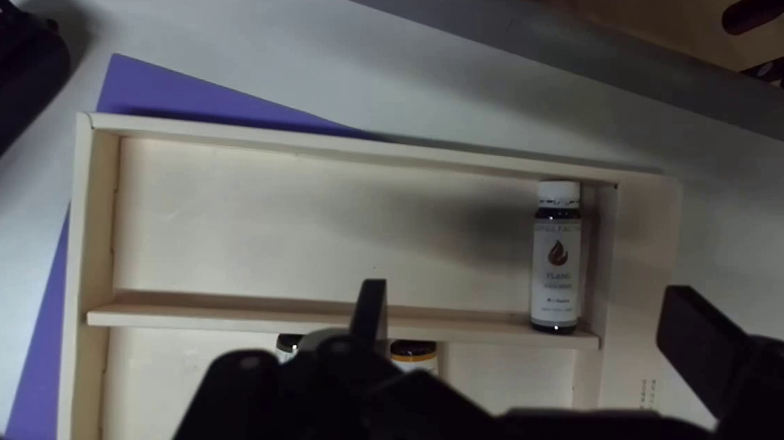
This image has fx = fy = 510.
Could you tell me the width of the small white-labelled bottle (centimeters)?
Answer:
Roughly 2.6 cm.
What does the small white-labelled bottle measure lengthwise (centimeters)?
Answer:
Roughly 8.1 cm.
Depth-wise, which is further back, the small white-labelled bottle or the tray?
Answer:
The small white-labelled bottle.
